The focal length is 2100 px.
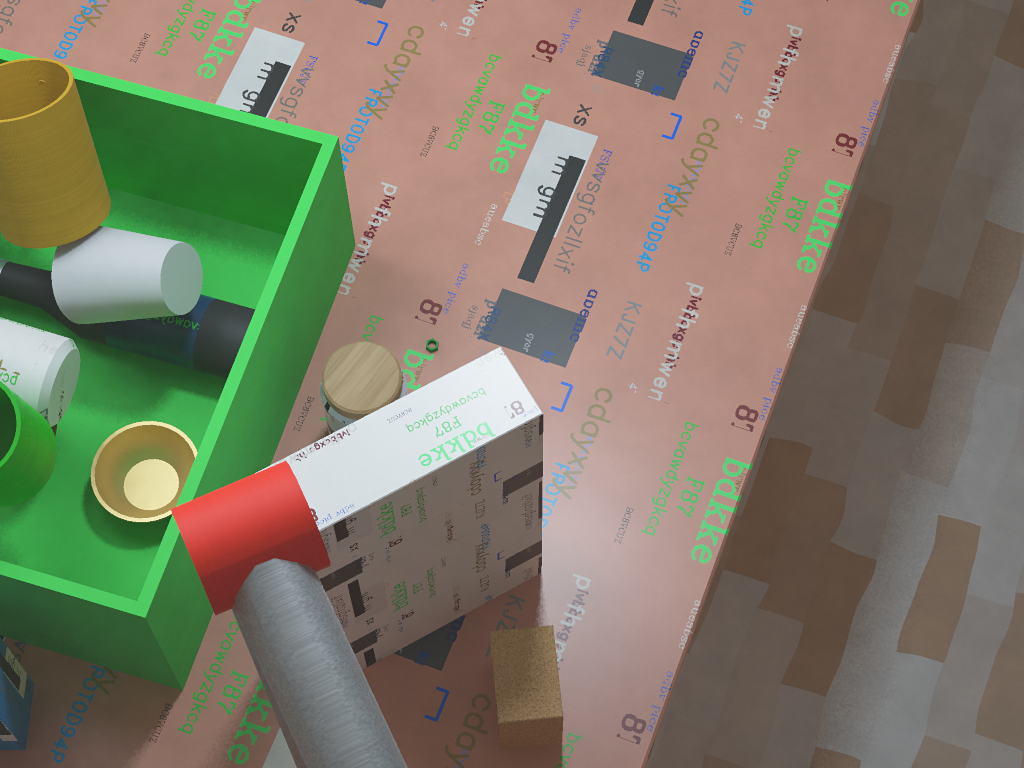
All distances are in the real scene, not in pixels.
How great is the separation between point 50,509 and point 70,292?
0.587ft

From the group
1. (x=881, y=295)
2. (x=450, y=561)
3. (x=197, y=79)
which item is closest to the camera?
(x=450, y=561)

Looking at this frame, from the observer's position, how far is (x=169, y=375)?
1.693 m

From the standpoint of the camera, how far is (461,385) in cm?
136.0

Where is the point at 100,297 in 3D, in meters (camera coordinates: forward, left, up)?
(1.581, 0.310, 0.065)

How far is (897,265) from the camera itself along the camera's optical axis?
243.7 cm

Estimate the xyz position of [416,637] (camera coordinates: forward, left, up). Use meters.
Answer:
(1.592, 0.072, -0.192)

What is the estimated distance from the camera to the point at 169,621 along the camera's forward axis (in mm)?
1493

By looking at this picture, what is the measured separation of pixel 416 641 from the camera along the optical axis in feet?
5.245

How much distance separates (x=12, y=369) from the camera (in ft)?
5.032

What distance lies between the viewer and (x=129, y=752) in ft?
5.132

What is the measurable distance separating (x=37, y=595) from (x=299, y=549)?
0.416 metres

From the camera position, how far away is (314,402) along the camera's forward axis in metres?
1.685

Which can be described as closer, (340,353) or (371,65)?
(340,353)

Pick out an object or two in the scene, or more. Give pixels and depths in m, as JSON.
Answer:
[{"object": "cup", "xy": [125, 277], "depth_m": 1.568}, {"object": "mug", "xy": [46, 157], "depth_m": 1.528}]

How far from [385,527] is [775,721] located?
37.30 inches

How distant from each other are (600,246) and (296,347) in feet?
0.905

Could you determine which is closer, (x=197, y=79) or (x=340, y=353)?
(x=340, y=353)
